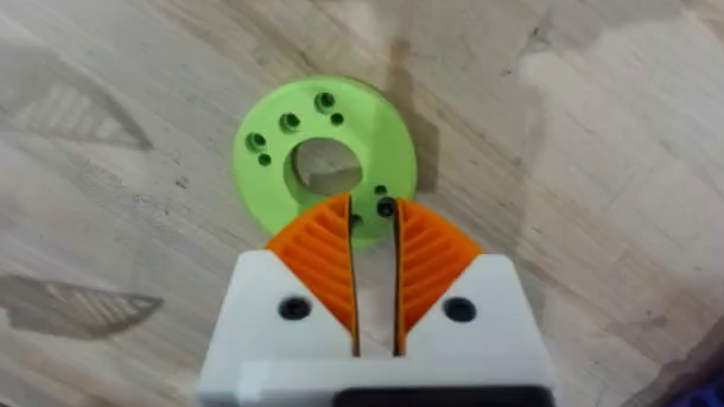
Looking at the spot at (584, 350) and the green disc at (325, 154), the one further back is the spot at (584, 350).
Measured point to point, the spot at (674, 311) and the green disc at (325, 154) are 22 cm apart.
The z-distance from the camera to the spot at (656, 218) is 22 cm.
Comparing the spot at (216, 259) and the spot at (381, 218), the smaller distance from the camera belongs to the spot at (381, 218).
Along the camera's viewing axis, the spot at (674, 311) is 25 cm out.
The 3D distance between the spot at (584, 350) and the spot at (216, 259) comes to 23 cm.
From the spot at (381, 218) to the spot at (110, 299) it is 19 cm.
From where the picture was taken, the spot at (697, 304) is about 24 cm away.
